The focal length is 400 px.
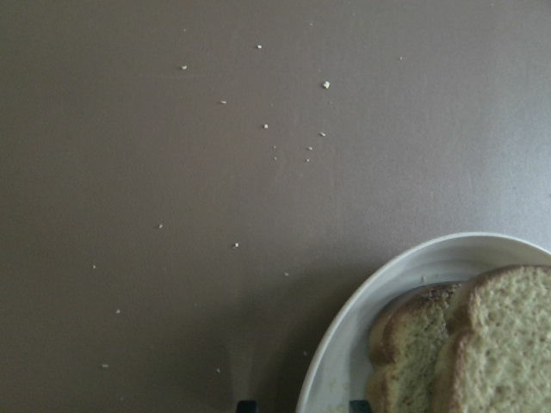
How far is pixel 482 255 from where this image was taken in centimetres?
19.8

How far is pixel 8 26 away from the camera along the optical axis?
0.173m

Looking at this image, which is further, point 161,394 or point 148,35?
point 148,35

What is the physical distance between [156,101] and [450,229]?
0.167 meters

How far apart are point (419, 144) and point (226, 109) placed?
0.361 feet

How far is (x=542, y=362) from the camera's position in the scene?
0.160 meters

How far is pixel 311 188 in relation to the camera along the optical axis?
0.200 m

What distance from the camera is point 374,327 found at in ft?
0.588

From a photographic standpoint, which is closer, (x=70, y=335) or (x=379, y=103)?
(x=70, y=335)

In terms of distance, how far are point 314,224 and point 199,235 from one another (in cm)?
5.6

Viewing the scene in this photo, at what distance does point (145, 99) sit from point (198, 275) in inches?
3.33

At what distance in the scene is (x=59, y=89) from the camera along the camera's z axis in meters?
0.175

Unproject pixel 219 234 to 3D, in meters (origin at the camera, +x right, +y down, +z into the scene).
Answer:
(-0.026, 0.012, 0.183)

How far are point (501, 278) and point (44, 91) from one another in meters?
0.210

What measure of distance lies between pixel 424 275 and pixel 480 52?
157 millimetres

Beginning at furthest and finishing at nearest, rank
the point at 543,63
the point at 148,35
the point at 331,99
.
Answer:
the point at 543,63
the point at 331,99
the point at 148,35

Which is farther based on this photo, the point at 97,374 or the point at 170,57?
the point at 170,57

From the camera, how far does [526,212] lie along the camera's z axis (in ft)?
0.785

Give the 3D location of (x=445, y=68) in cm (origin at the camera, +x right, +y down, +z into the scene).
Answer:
(10.3, -8.6, 24.4)

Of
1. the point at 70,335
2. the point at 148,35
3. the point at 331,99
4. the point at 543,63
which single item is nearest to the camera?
the point at 70,335

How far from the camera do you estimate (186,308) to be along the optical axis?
172 millimetres

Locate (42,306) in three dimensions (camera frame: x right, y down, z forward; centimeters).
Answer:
(-9.2, 3.8, 15.7)

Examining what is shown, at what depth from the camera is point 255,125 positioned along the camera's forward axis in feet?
0.652
